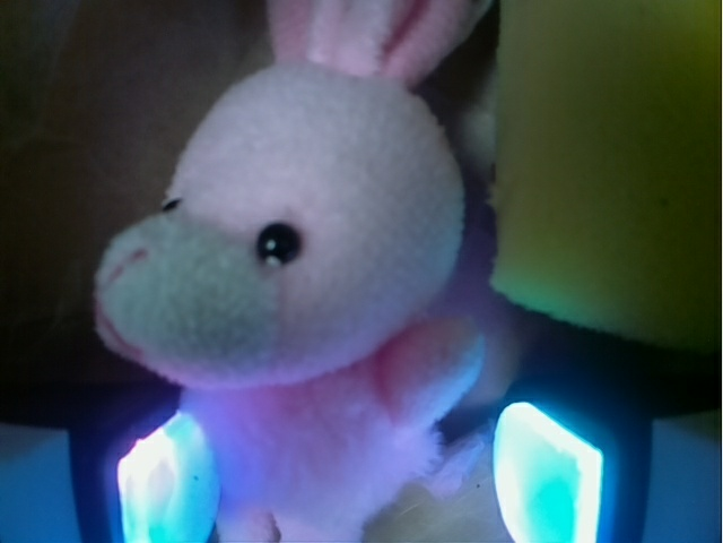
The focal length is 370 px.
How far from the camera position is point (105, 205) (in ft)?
0.253

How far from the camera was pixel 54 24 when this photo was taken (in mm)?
73

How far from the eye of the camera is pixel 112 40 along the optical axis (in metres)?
0.070

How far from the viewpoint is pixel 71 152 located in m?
0.078

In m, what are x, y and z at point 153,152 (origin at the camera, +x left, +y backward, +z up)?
(0.038, -0.072, 0.025)

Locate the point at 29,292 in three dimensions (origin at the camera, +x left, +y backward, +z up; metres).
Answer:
(0.078, -0.087, -0.004)

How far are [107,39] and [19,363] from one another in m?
0.084

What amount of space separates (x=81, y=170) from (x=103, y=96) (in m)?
0.017

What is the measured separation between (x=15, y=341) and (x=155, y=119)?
7.2 cm

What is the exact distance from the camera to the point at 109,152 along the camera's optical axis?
7.5 cm

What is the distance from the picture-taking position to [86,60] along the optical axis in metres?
0.073

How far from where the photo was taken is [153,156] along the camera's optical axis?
0.237ft

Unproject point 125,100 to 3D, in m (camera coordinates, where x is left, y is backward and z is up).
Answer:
(0.044, -0.072, 0.035)

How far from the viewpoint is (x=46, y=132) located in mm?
79

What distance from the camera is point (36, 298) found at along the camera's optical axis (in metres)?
0.087
